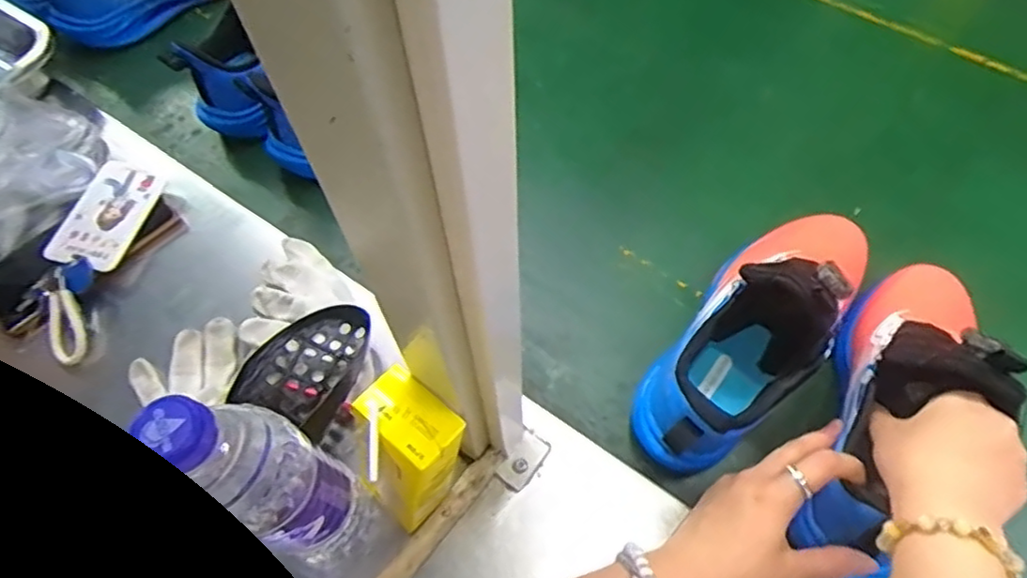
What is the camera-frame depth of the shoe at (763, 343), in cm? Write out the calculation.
Edge pixels: (843, 215), (662, 468)
True span across the view ≈ 22.8 cm
Span in pixels = √((843 − 662)² + (468 − 215)²) = 311 px
Focal length ≈ 640 px
Depth = focal length × true span ÷ span in pixels = 640 × 22.8 ÷ 311 = 46.9 cm
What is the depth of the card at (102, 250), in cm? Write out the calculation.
Edge pixels: (144, 169), (55, 358)
True span across the view ≈ 18.5 cm
Span in pixels = √((144 − 55)² + (358 − 169)²) = 209 px
Depth = focal length × true span ÷ span in pixels = 640 × 18.5 ÷ 209 = 56.7 cm
